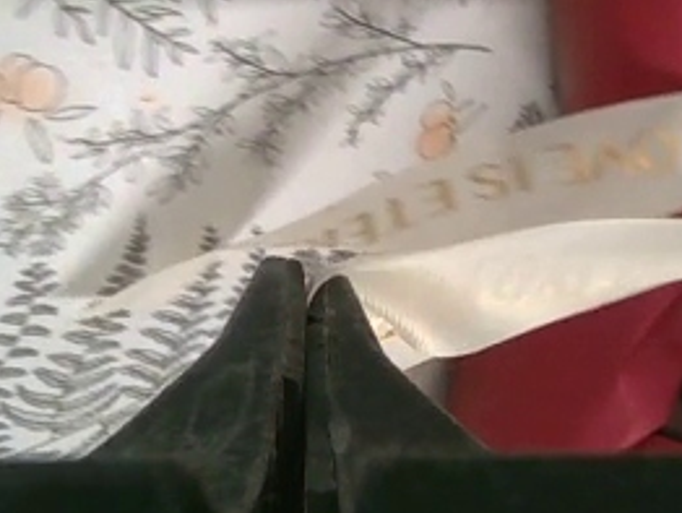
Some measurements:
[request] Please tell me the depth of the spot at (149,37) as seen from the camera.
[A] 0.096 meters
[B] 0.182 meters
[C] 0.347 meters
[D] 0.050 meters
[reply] B
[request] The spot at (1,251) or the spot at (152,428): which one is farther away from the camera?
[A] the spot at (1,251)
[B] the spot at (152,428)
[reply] A
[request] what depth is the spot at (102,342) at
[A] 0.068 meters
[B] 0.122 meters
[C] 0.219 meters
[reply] C
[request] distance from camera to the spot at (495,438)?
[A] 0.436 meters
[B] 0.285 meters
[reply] B
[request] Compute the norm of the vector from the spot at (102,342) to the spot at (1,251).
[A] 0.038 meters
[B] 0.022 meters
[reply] A
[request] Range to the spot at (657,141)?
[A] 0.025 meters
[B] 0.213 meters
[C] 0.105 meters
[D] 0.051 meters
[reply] B
